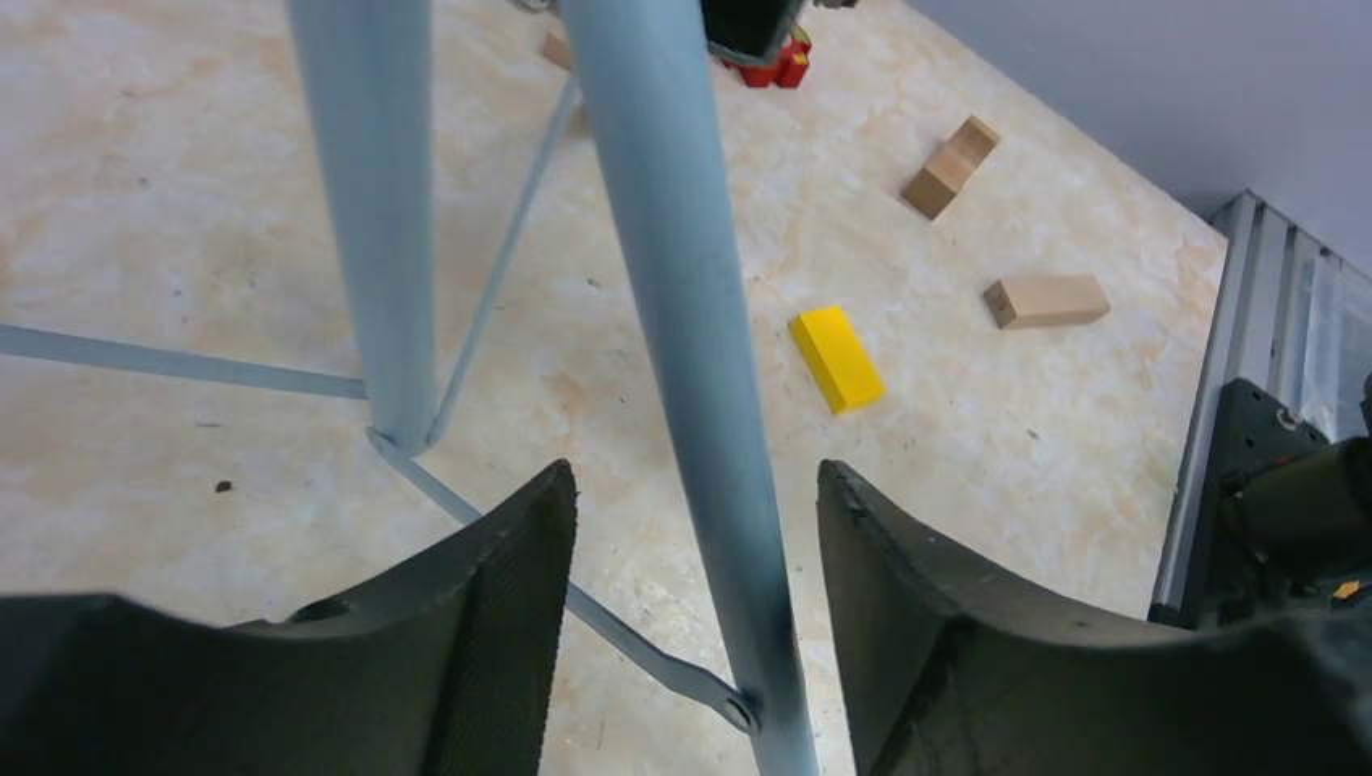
Question: Suppose the image is rotated so its left edge becomes the top edge. Would the yellow block at (821, 330) be above or below the small wooden block at (1031, 299)?
Answer: Above

Question: Bucketing x into two bins where bin 0 is the right half, which does the small wooden block at (1031, 299) fall in, column 1 or column 0?
Answer: Column 0

